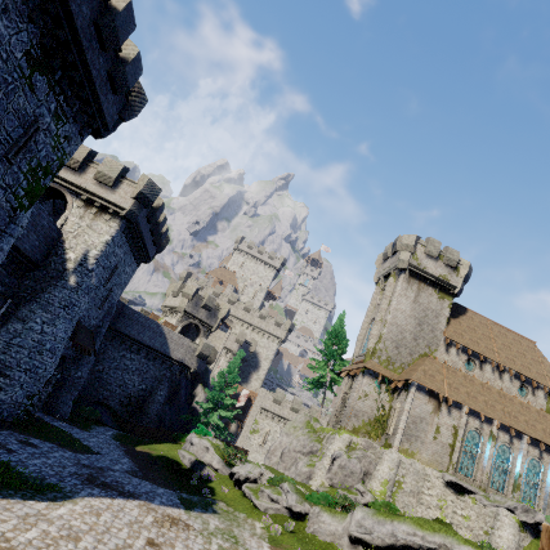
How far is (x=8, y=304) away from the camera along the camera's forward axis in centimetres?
2526

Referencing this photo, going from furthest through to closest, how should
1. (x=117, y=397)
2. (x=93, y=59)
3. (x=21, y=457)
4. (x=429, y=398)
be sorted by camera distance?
(x=117, y=397) > (x=429, y=398) > (x=21, y=457) > (x=93, y=59)

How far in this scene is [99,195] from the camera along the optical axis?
29.0 m

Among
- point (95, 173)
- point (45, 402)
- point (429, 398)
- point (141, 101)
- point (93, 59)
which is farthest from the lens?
point (429, 398)

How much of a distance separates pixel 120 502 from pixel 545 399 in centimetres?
3940

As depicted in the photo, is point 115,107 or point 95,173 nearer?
point 115,107

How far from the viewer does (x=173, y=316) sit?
52.3m

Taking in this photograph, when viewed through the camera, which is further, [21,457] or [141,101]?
[141,101]

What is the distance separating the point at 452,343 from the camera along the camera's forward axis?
3906cm

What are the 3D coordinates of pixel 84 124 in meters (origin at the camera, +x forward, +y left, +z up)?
(18.82, 8.45, 6.78)

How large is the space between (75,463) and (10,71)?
58.9 ft

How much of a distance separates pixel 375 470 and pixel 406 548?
35.3ft

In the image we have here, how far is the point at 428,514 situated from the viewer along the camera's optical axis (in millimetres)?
30375

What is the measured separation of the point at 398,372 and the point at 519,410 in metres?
11.2

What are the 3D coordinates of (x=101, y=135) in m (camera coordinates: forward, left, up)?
(19.93, 8.17, 6.64)

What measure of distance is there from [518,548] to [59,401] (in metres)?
33.7

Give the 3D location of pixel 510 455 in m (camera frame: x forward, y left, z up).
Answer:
(34.11, -20.03, -15.20)

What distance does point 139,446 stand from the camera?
113 feet

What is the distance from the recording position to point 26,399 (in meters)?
25.5

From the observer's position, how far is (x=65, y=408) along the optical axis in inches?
1315

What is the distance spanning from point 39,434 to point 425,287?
33442mm

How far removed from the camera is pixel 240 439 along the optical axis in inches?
2406

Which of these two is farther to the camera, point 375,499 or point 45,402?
point 45,402
